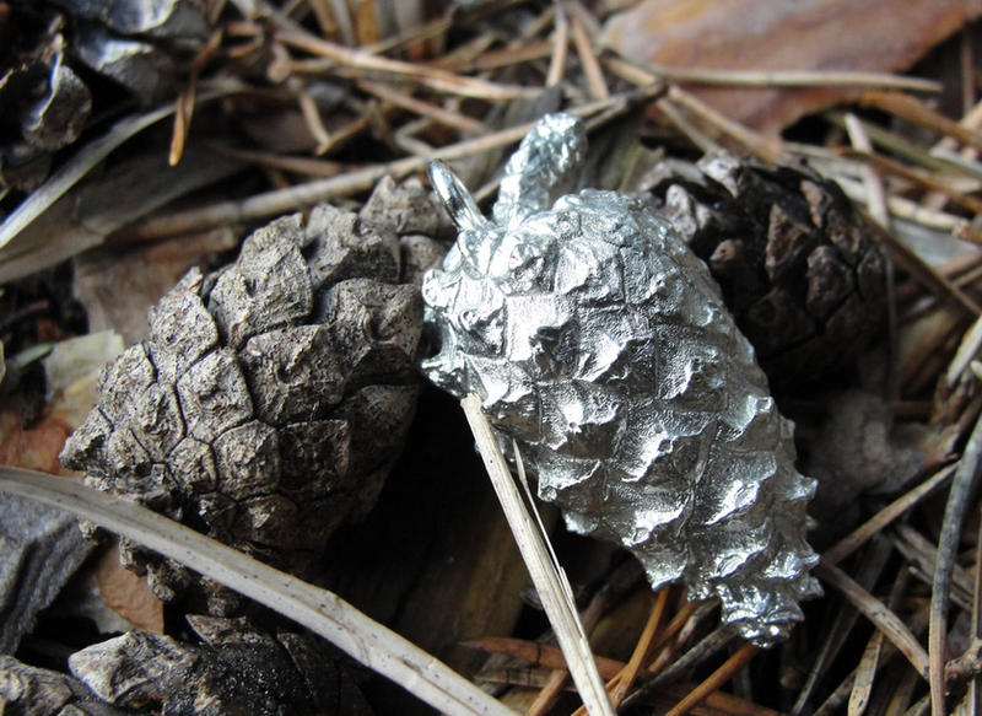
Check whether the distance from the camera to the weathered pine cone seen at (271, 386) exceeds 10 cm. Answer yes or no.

No

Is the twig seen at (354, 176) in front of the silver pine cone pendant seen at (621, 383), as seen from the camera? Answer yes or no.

No

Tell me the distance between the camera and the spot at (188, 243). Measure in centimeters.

10.7 cm

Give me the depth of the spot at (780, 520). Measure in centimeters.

8.6 cm

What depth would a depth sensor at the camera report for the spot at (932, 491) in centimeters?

9.5 cm

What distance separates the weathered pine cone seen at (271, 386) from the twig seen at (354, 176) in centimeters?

3.1 cm

